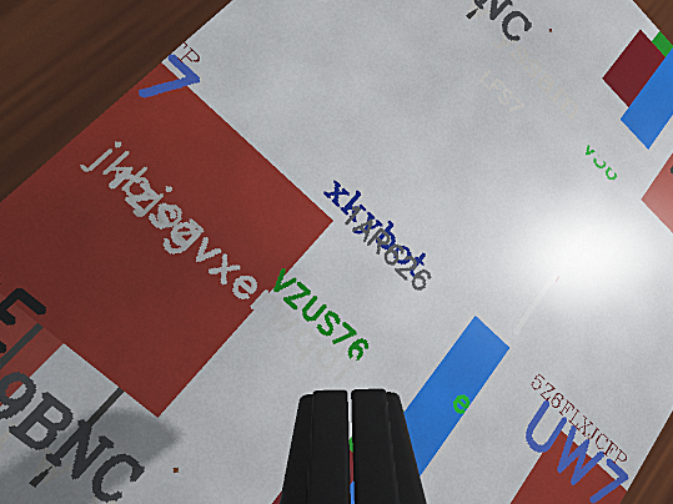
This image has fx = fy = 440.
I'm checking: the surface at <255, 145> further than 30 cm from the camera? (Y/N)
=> N
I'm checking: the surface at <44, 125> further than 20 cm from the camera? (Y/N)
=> N
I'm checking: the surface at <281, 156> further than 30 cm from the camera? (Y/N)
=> N
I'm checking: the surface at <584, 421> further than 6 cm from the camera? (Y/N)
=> Y
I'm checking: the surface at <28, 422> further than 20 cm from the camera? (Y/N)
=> N
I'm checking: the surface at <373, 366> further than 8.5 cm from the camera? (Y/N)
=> Y
